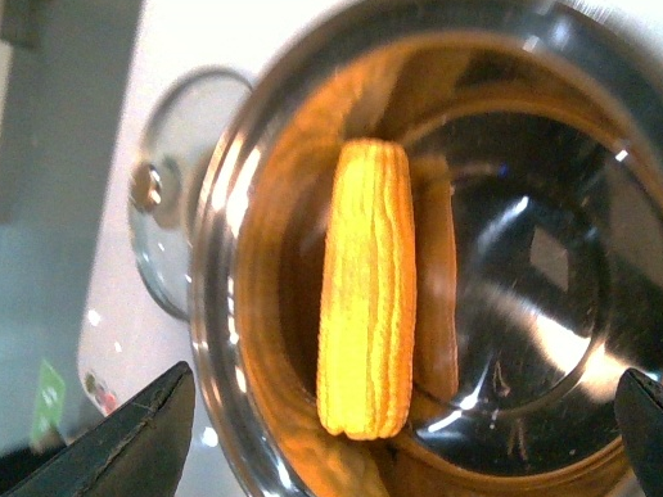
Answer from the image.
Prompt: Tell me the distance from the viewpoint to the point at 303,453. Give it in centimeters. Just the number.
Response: 25.4

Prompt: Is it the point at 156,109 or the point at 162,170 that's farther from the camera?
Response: point at 156,109

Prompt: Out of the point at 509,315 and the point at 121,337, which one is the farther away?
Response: point at 121,337

